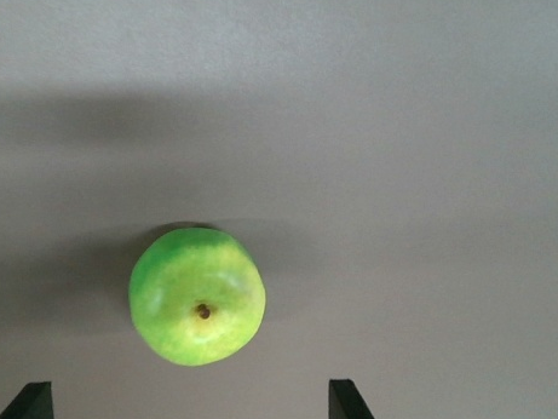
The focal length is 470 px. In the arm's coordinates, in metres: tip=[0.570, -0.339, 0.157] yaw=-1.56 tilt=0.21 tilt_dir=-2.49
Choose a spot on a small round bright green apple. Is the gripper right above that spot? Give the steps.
Small round bright green apple: at (196, 292)
Where the gripper would land: (177, 277)
Gap right in the picture ≈ 0.010 m
Gap up in the picture ≈ -0.008 m
Picture right, in the arm's axes = (cos(yaw), sin(yaw)) = (cos(-1.56), sin(-1.56)) = (0.011, -1.000)
Picture up, in the arm's axes = (-sin(yaw), cos(yaw)) = (1.000, 0.011)
Move = gap right * picture right + gap up * picture up = 0.010 * (0.011, -1.000) + (-0.008) * (1.000, 0.011) = (-0.008, -0.010) m
Goal = tip + move = (0.570, -0.339) + (-0.008, -0.010) = (0.562, -0.349) m
Distance to move = sqrt((-0.008)^2 + (-0.010)^2) = 0.013 m
Lined up (within 0.02 m)? 0.013 < 0.02, so yes
